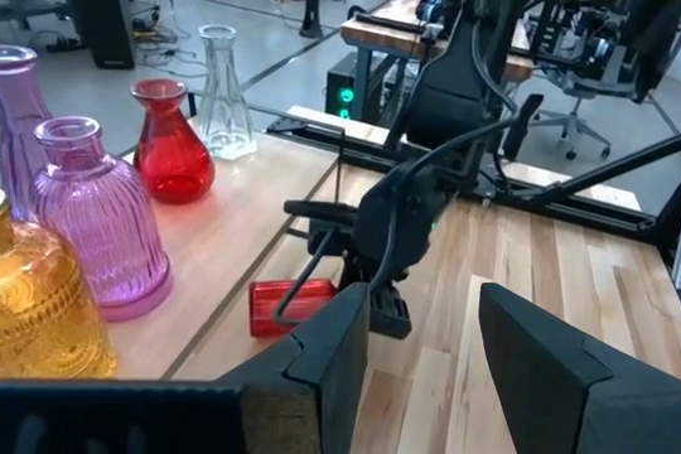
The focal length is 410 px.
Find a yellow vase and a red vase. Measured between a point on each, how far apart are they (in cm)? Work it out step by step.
Yellow vase: at (47, 336), depth ≈ 18.9 cm
Red vase: at (173, 163), depth ≈ 36.5 cm
Gap in the image plane ≈ 11.6 cm
Depth gap = 36.5 - 18.9 = 17.6 cm
Distance = sqrt(gap in the image plane^2 + depth gap^2) = sqrt(11.6^2 + 17.6^2) = 21.1 cm
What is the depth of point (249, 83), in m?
3.16
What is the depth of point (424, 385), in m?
0.44
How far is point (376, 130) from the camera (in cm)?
90.0
